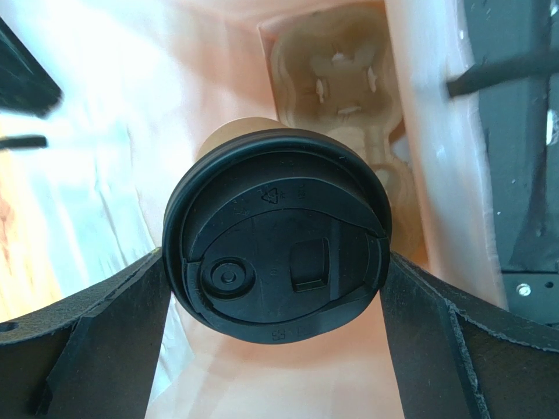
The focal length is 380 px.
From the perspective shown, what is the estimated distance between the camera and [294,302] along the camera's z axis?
0.452 ft

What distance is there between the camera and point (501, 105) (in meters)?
0.305

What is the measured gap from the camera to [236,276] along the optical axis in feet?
0.426

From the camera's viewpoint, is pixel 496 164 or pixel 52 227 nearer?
pixel 496 164

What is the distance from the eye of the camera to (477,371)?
0.077m

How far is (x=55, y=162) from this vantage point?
47.2 centimetres

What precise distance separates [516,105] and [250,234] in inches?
11.13

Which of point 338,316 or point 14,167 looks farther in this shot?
point 14,167

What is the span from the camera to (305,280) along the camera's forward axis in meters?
0.136

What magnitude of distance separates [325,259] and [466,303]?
0.050 m

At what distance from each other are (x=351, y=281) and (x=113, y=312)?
81mm

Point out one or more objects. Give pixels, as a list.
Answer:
- tray [339,78]

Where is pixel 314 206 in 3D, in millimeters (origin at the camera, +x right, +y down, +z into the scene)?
(11, -1, 122)

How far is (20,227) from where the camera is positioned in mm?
525

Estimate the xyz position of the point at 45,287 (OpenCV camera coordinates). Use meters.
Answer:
(-0.339, 0.113, 0.542)

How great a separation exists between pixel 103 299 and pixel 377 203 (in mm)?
93

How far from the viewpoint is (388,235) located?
0.455ft

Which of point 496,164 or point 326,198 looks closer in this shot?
point 326,198
